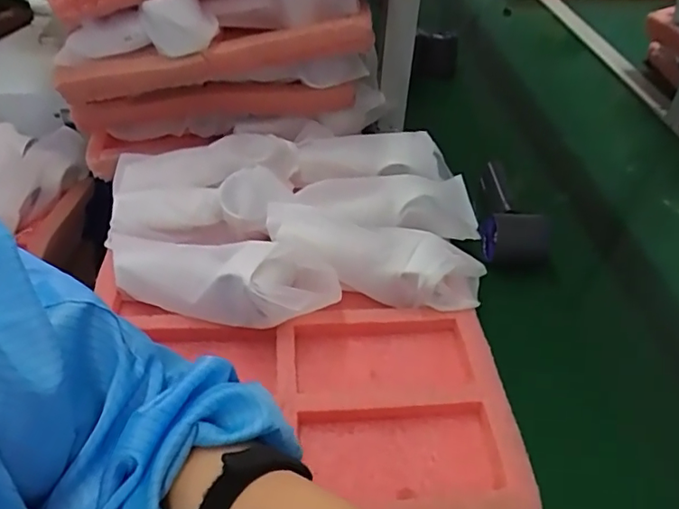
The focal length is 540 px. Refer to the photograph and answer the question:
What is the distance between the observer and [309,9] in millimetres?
535

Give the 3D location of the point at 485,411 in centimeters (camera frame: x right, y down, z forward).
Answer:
(11.1, 11.9, 40.8)

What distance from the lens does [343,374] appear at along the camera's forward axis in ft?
1.444

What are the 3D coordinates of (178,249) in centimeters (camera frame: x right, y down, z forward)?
(-13.8, -0.4, 46.2)

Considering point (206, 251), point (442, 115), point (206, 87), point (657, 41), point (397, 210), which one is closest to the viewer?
point (206, 251)

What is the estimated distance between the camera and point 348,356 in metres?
0.459

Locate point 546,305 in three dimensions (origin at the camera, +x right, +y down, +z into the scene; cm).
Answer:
(27.3, 6.7, 70.9)

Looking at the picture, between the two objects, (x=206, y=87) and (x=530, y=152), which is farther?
(x=530, y=152)

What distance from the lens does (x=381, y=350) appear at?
466mm

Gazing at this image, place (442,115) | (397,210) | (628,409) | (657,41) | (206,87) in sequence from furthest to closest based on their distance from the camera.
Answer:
(442,115)
(657,41)
(628,409)
(206,87)
(397,210)

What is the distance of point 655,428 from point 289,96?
602 millimetres

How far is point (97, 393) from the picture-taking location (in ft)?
0.938

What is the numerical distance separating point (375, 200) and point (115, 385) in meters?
0.312

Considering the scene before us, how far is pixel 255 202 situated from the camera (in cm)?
50.7

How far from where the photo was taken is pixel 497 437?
39.9 cm

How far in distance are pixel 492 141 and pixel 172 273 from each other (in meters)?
0.902

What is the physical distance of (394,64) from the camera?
75.1cm

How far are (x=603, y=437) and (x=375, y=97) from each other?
521 millimetres

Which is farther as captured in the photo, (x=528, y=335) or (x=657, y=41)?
(x=657, y=41)

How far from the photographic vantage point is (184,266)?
45.4cm

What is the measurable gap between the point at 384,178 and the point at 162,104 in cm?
29.0

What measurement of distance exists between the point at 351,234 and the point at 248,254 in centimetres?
9.8

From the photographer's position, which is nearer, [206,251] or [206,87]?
[206,251]
